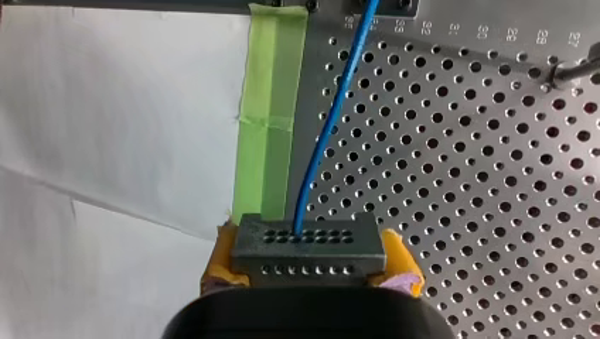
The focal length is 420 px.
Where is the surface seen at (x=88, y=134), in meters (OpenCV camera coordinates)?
(-0.219, -0.048, 0.439)

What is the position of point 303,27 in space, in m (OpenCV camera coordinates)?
(0.001, -0.126, 0.350)

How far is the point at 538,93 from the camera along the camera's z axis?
30.7 cm

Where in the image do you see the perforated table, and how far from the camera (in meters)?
(480, 175), 0.330 meters

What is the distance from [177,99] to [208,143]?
51 mm

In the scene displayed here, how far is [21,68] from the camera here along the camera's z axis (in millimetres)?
454

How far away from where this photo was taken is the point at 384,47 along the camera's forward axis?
33.9 cm

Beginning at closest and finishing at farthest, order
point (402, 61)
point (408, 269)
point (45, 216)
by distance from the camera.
point (408, 269)
point (402, 61)
point (45, 216)

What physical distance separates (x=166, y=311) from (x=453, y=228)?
11.73 inches

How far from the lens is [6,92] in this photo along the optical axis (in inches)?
18.47

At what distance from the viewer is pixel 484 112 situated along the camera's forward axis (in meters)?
0.320

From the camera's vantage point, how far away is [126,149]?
0.425m

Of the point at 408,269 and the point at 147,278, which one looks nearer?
the point at 408,269

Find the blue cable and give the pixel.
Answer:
(326, 133)

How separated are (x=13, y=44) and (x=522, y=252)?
1.736 ft

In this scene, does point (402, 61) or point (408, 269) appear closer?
point (408, 269)

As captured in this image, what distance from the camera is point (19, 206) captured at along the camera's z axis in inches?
19.25

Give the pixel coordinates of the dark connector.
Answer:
(306, 245)

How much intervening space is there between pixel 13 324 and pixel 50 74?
32.1 cm

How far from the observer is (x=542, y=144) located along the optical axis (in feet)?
1.021

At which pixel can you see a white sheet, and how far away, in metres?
(106,106), 0.424 metres
